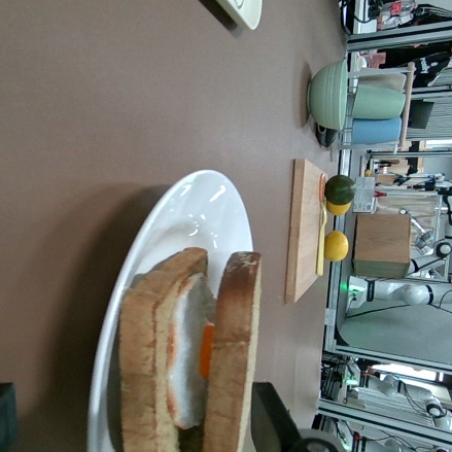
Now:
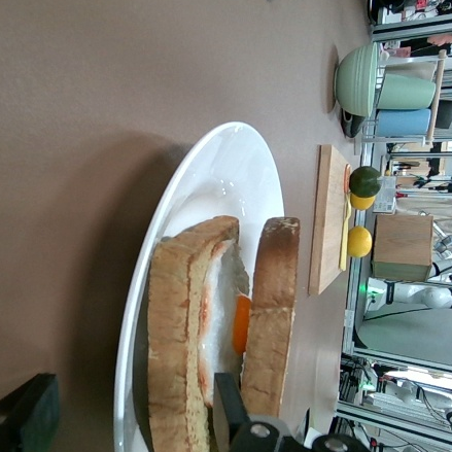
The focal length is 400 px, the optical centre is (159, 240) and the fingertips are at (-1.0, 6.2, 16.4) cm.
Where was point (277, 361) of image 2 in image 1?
[236, 390]
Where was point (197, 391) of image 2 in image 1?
[166, 417]
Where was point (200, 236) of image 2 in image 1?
[167, 276]
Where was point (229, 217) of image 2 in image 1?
[198, 249]
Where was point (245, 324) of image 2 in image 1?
[209, 355]
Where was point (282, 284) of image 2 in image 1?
[239, 322]
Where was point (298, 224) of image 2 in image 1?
[256, 262]
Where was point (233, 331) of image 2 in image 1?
[200, 359]
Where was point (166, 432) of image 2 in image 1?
out of view
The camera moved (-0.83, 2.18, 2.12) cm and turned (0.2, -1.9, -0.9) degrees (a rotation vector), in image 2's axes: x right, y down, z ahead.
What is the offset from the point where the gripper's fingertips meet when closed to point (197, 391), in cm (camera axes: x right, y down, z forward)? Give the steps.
In image 1: (166, 417)
Lens distortion: small
Without the rotation = (166, 417) rotated by (-0.2, 1.9, 0.9) degrees = (177, 419)
Shift in y = 419 - 391 = 28 px
Pixels from centre = 419 - 240 = 179 px
Depth = (focal length * move down - pixels from centre * move ahead) / shift = (400 * 2.18 - 179 * 2.12) / 28 = (872 - 379.48) / 28 = 492.52 / 28 = 17.6 cm
Right of the camera = (x - centre x) * depth / focal length = (197 - 159) * 17.6 / 400 = 1.7 cm
Down from the camera = (y - centre y) * depth / focal length = (391 - 240) * 17.6 / 400 = 6.6 cm
From the fingertips = (right, down, depth) - fingertips = (1.7, 6.6, 17.6) - (-1.0, 6.2, 16.4) = (2.7, 0.4, 1.2) cm
Between the fingers? maybe
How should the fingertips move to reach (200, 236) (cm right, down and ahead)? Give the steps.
In image 1: (167, 276)
Lens distortion: small
Without the rotation = (167, 276) rotated by (-0.2, 1.9, 0.9) degrees = (180, 278)
Shift in y = 278 - 236 = 42 px
Pixels from centre = 278 - 240 = 38 px
Depth = (focal length * move down - pixels from centre * move ahead) / shift = (400 * 2.18 - 38 * 2.12) / 42 = (872 - 80.56) / 42 = 791.44 / 42 = 18.8 cm
Right of the camera = (x - centre x) * depth / focal length = (200 - 159) * 18.8 / 400 = 1.9 cm
Down from the camera = (y - centre y) * depth / focal length = (236 - 240) * 18.8 / 400 = -0.2 cm
From the fingertips = (right, down, depth) - fingertips = (1.9, -0.2, 18.8) - (-1.0, 6.2, 16.4) = (2.9, -6.4, 2.4) cm
Between the fingers? no
